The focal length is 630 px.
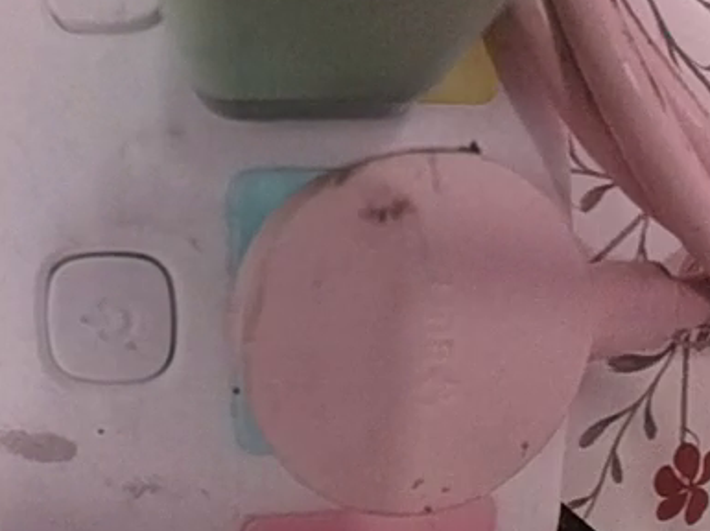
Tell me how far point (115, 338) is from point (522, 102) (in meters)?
0.055

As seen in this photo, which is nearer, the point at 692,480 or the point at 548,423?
the point at 548,423

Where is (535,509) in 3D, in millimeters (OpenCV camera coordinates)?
(25, 33, 79)

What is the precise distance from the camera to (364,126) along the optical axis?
6.9 cm

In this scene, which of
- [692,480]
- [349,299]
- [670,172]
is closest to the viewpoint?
[349,299]

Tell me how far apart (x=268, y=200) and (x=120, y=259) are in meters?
0.018

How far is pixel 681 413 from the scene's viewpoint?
4.50 inches

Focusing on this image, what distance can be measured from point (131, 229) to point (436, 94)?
38mm

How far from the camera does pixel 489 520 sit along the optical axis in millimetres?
76

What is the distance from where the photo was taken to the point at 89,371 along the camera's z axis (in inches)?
2.62

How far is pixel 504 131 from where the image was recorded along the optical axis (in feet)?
0.239

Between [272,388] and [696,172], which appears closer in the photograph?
[272,388]

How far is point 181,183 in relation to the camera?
6.7 centimetres

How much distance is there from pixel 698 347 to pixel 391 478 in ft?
0.278

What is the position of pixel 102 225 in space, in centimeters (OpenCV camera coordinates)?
(-2.8, -0.4, 6.6)

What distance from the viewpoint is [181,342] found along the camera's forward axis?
6.8 centimetres

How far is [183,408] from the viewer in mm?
68

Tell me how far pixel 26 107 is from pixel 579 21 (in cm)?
6.9

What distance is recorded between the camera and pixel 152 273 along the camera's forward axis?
0.067 metres

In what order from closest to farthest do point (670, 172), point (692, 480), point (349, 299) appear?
point (349, 299) < point (670, 172) < point (692, 480)

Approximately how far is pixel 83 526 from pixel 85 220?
37 mm

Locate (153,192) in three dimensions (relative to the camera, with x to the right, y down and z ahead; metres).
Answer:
(-0.022, -0.008, 0.066)
